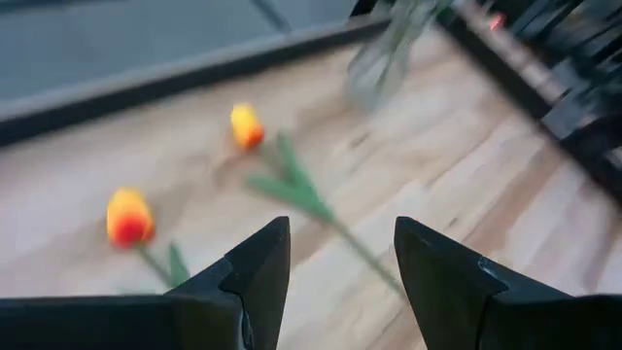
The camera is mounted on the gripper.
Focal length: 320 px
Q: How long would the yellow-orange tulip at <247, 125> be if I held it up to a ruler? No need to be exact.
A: 2 in
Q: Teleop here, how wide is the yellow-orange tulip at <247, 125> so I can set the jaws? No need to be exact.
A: 1 in
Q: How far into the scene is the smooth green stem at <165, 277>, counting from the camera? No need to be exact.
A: 10 in
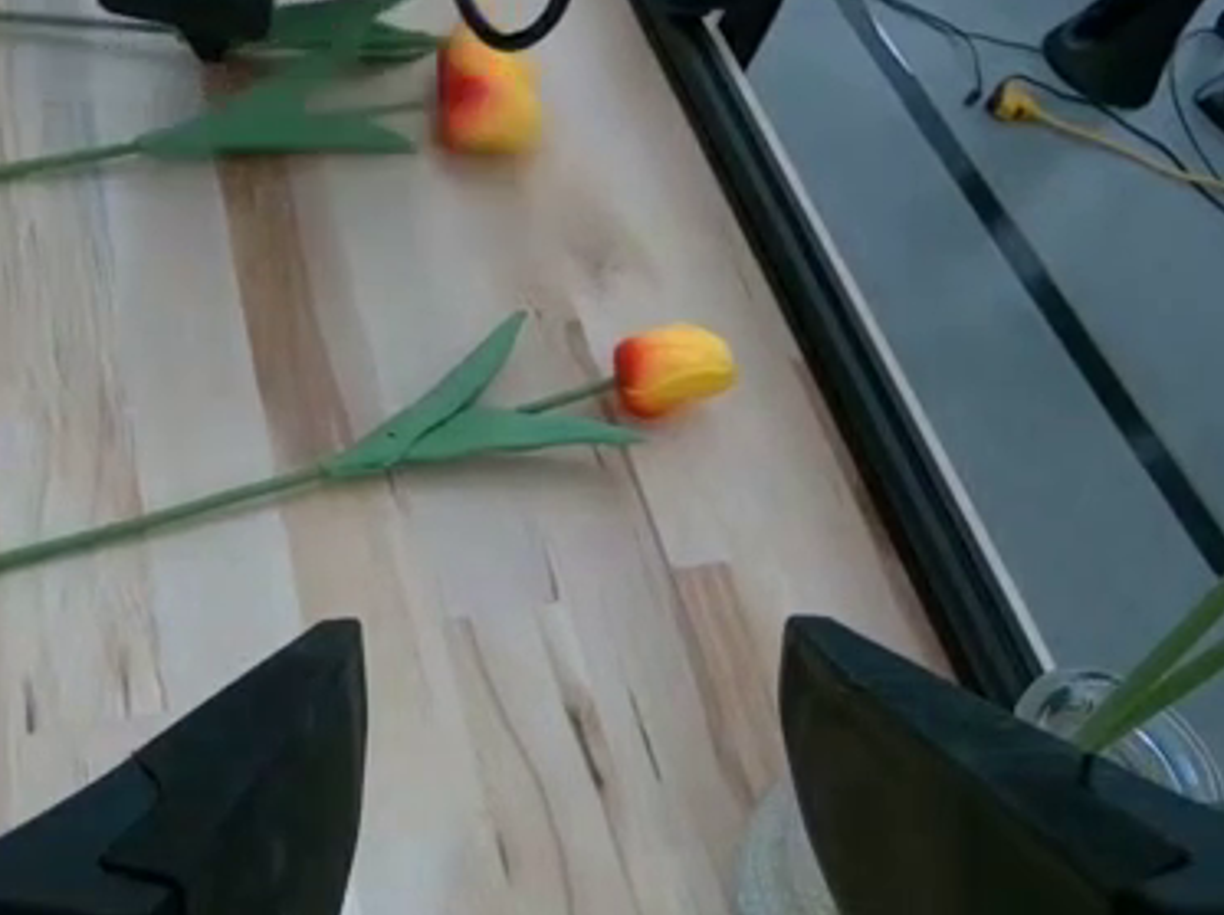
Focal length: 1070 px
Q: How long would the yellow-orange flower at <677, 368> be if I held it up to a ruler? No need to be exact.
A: 2 in
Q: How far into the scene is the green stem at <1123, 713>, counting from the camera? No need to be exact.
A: 9 in
